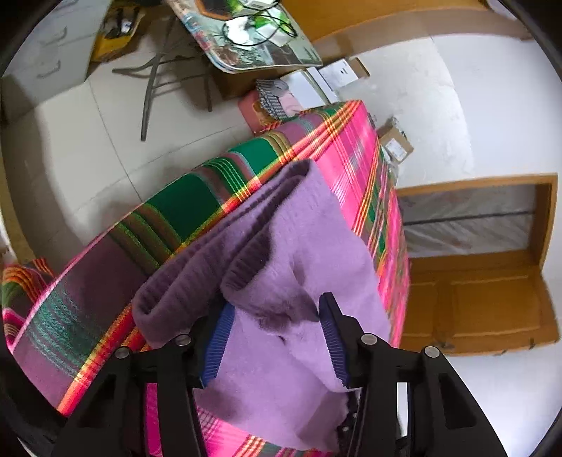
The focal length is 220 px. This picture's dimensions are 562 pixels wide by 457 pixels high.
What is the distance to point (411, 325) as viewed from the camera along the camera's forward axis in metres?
1.25

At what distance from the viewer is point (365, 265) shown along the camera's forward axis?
7.77 inches

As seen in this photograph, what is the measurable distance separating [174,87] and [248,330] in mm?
1103

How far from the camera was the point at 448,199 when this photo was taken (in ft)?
4.46

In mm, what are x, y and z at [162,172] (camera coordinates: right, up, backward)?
(-467, 277, -738)

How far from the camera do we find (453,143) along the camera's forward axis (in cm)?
92.3

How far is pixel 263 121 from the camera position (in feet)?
3.36

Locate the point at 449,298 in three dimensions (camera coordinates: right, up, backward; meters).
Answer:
(1.288, -0.431, -1.239)

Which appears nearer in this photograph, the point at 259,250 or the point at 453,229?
the point at 259,250

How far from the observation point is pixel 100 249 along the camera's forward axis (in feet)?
0.26

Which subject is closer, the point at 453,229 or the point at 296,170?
the point at 296,170

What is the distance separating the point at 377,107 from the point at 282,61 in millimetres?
962

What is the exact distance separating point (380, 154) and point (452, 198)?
4.498ft

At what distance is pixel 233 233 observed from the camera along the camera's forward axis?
0.12m

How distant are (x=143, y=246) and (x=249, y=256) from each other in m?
0.06

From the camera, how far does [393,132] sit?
101.8cm

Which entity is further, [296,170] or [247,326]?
[296,170]

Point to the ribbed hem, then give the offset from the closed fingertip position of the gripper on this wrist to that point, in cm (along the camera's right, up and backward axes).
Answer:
[197,260], offset (-4.2, 2.5, 2.6)
